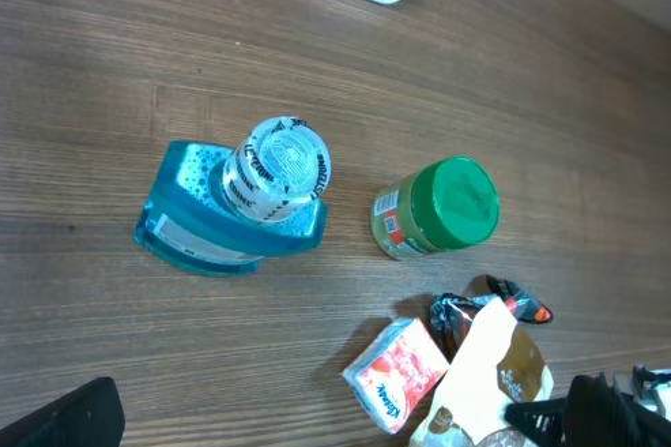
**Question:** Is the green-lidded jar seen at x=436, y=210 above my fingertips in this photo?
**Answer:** Yes.

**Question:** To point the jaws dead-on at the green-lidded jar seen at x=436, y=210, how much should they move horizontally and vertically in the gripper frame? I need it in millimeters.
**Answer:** Move the gripper 63mm right and 40mm down.

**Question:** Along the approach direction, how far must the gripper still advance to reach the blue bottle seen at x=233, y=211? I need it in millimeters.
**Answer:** About 88mm.

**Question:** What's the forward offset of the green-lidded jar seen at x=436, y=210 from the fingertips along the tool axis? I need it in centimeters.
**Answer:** The green-lidded jar seen at x=436, y=210 is 21.1cm ahead.

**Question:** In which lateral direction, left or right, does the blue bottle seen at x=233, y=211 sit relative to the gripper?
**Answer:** Hmm, left.

